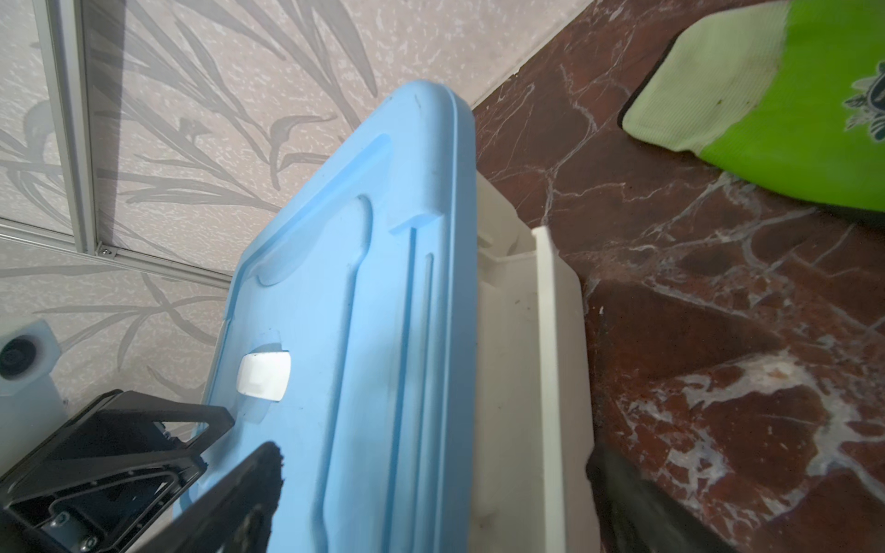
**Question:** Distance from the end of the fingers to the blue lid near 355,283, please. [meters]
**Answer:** 0.071 meters

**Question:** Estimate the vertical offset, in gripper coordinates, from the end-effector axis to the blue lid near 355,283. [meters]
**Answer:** up: 0.025 meters

